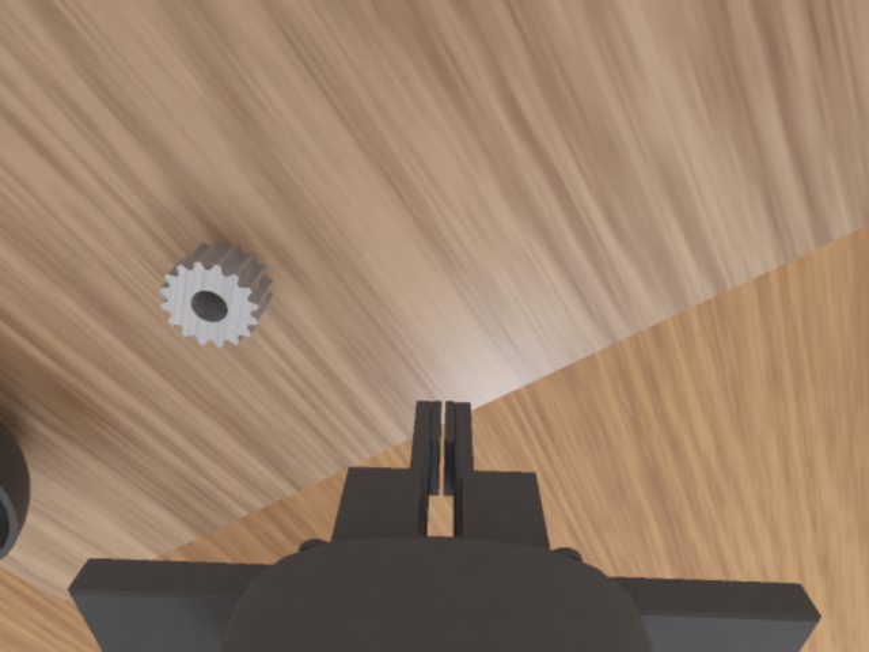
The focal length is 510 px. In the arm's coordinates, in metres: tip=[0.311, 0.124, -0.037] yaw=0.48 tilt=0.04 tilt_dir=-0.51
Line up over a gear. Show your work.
Gear: pixel (223, 279)
Going straight down, the gripper lands at: (442, 308)
Gap right in the picture ≈ -0.066 m
Gap up in the picture ≈ 0.019 m
Picture right, in the arm's axes = (cos(yaw), sin(yaw)) = (cos(0.48), sin(0.48)) = (0.887, 0.462)
Picture up, in the arm's axes = (-sin(yaw), cos(yaw)) = (-0.462, 0.887)
Move = gap right × picture right + gap up × picture up = -0.066 × (0.887, 0.462) + 0.019 × (-0.462, 0.887) = (-0.067, -0.014) m
Goal = tip + move = (0.311, 0.124) + (-0.067, -0.014) = (0.244, 0.110) m
Length of the move = √((-0.067)² + (-0.014)²) = 0.068 m
Lined up already (within 0.02 m)? 0.068 ≥ 0.02, so no
